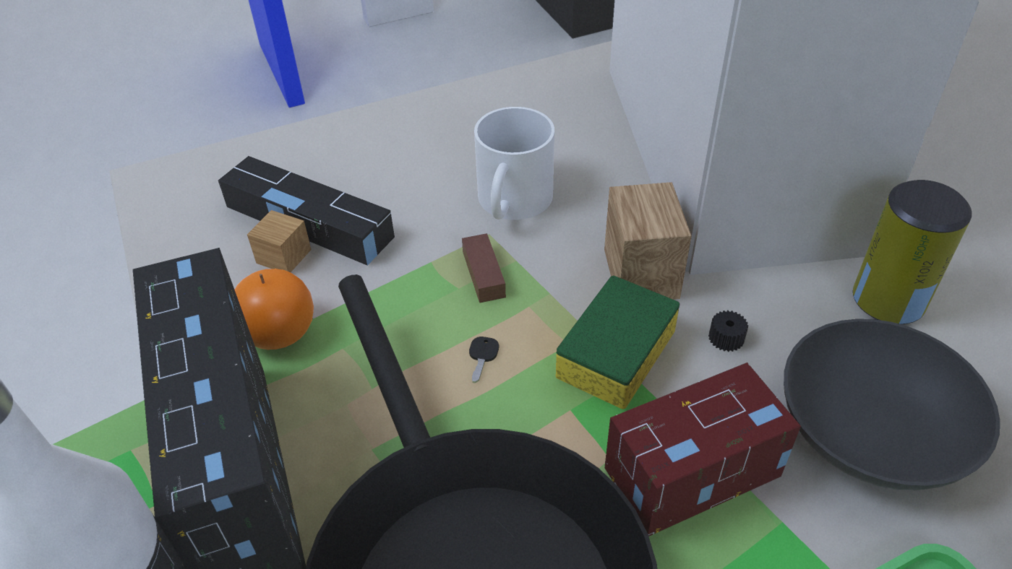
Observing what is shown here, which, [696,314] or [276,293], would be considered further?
[696,314]

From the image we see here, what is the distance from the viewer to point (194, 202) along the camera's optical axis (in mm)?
931

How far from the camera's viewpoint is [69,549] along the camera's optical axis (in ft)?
1.415

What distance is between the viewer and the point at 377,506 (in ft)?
2.114

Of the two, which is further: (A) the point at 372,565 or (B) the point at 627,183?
(B) the point at 627,183

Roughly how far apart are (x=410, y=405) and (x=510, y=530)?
123mm

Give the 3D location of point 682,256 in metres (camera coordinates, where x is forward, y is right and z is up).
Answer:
(0.775, 0.158, 0.025)

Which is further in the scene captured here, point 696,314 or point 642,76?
point 642,76

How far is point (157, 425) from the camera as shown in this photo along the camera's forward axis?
54.2cm

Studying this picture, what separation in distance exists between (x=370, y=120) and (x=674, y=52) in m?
0.392

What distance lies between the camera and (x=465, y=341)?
30.89 inches

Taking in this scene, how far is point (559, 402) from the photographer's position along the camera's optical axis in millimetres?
735

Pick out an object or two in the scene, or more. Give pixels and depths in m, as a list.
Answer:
- mug (515, 170): 0.853 m
- block (648, 237): 0.756 m

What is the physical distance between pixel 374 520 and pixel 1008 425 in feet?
1.706

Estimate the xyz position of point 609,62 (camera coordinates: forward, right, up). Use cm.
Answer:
(110.7, 13.2, 28.5)

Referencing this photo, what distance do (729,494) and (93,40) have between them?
281.8 centimetres

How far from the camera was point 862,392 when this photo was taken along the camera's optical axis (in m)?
0.732

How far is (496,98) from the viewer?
105.5 cm
